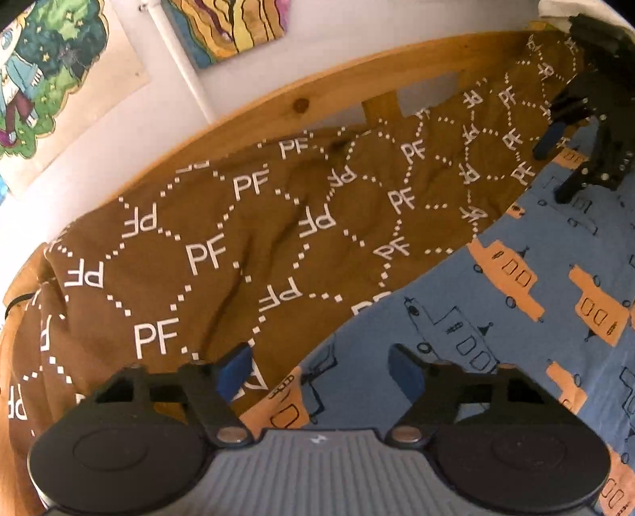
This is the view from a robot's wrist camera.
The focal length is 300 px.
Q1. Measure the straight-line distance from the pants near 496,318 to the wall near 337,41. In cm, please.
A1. about 39.3 cm

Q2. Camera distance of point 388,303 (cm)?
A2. about 19.3 cm

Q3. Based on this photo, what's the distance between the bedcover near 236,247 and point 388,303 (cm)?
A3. about 12.0 cm

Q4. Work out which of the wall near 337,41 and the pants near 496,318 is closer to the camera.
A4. the pants

